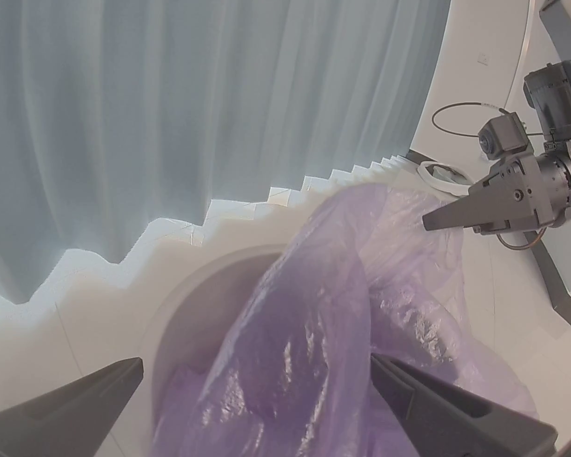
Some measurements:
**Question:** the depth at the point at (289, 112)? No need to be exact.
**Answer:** About 24in

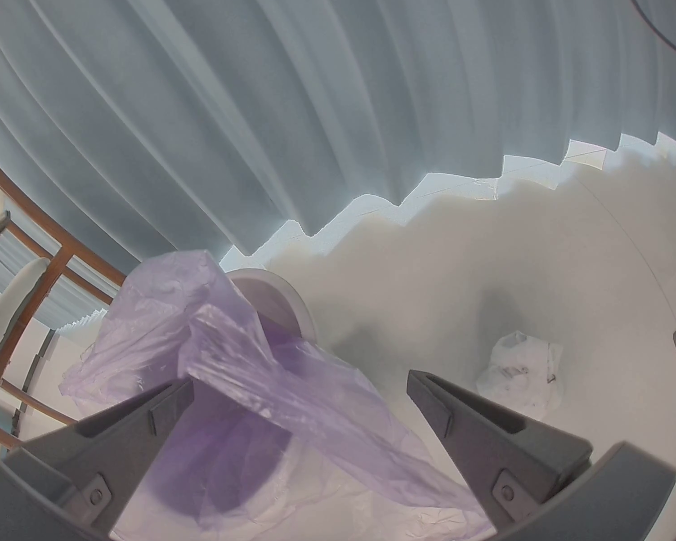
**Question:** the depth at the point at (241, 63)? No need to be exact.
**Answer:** About 11in

